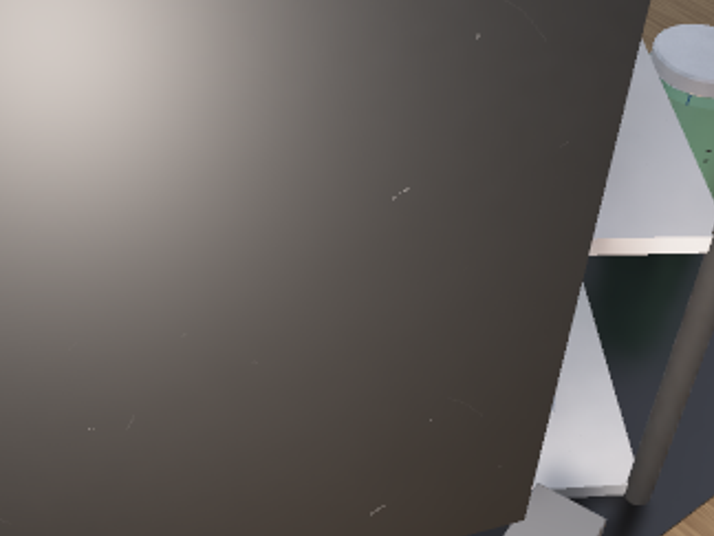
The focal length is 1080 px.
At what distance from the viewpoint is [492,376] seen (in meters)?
0.39

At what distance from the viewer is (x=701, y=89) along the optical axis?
2.280 ft

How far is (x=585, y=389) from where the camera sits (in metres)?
0.69

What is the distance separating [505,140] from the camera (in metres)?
0.31

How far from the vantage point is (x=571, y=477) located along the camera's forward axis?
63.9 centimetres

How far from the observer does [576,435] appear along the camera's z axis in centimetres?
66.0

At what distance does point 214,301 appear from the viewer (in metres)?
0.32

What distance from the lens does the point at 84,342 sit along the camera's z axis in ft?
1.05
